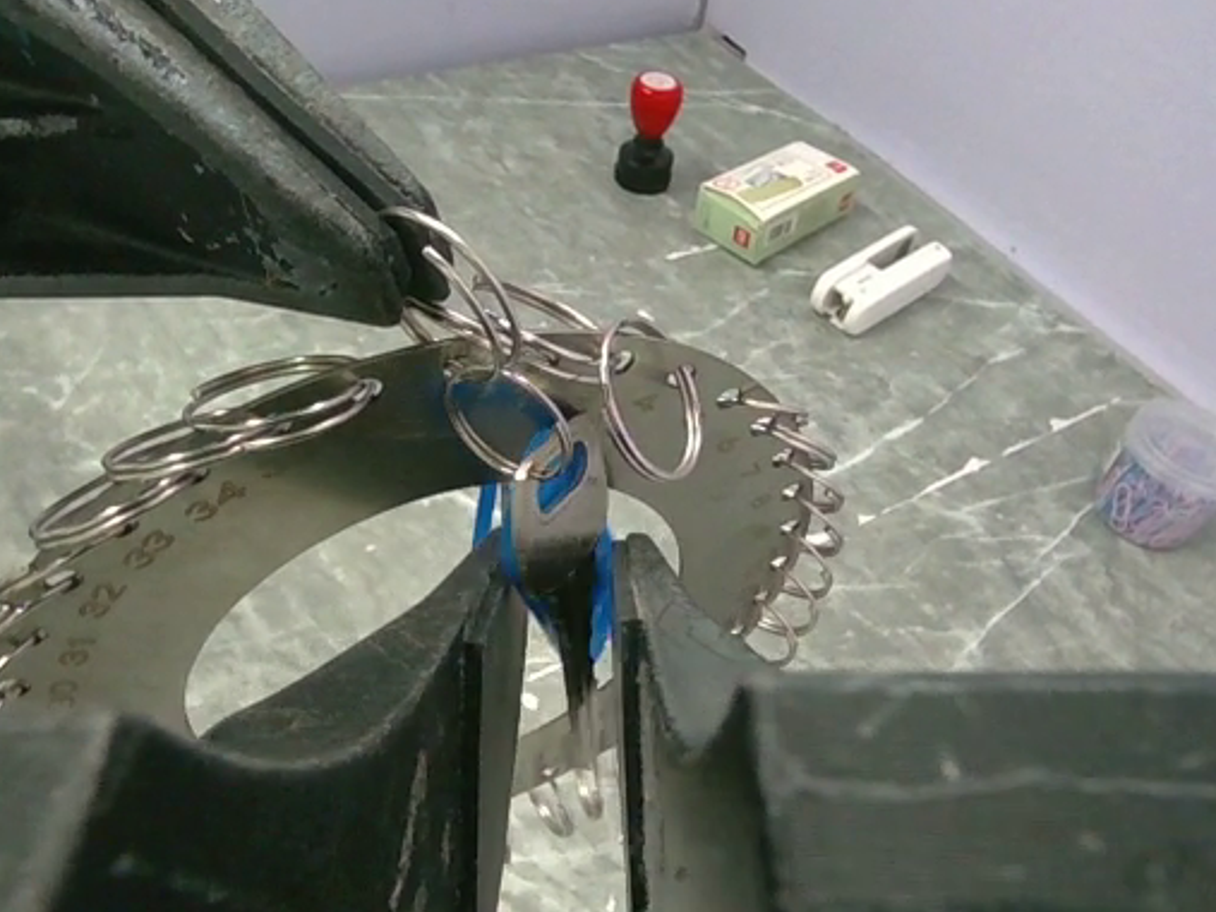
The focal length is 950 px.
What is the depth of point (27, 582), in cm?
13.6
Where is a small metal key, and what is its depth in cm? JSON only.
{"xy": [557, 514], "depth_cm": 14.3}
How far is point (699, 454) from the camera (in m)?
0.16
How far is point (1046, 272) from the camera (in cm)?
66.7
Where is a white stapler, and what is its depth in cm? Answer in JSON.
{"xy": [893, 272], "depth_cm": 58.9}
